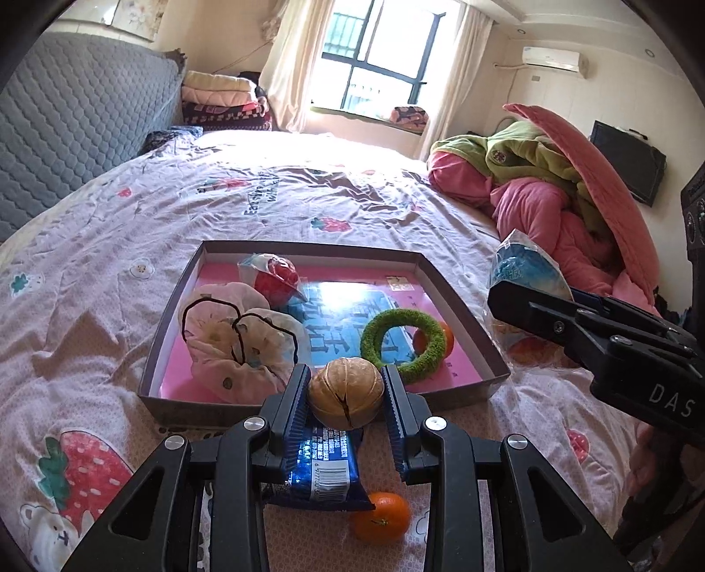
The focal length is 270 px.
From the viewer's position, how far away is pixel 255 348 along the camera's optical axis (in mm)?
193

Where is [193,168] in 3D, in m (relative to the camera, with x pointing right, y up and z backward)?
(-0.395, 0.342, -0.553)

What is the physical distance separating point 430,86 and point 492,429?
141.06 inches

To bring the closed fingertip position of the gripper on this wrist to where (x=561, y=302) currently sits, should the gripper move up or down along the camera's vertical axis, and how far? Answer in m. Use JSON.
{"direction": "up", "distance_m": 0.035}

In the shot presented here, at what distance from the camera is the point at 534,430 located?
20.0cm

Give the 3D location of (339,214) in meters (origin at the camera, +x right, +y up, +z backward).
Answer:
(-0.018, 0.169, -0.502)

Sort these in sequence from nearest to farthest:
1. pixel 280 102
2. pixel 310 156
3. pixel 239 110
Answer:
pixel 310 156 → pixel 239 110 → pixel 280 102

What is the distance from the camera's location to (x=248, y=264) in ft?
0.80

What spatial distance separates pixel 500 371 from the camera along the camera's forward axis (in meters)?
0.22

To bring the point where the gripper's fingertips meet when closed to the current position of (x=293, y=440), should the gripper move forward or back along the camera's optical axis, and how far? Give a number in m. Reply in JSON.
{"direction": "back", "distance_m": 0.053}

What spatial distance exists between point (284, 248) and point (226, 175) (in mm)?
381

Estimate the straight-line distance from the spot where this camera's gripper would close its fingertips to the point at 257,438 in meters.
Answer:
0.07

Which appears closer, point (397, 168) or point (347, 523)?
point (347, 523)

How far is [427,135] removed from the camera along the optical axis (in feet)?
8.01

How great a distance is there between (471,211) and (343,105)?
113.92 inches

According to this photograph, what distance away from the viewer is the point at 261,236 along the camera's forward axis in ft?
1.27

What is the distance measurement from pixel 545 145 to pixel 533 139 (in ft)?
0.17

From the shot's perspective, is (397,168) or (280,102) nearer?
(397,168)

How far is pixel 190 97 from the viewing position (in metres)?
1.13

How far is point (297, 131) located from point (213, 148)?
5.896ft

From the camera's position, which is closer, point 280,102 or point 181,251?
point 181,251

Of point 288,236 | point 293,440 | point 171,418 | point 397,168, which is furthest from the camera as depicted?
point 397,168

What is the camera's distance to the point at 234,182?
0.52 metres

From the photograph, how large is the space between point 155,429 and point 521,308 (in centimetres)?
23.7

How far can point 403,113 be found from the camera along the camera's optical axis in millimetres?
2343

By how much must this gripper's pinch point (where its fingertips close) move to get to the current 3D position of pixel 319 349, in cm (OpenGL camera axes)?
(-2.5, -0.7, -10.6)

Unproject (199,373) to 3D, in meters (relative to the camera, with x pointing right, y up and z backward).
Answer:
(-0.099, -0.048, -0.157)
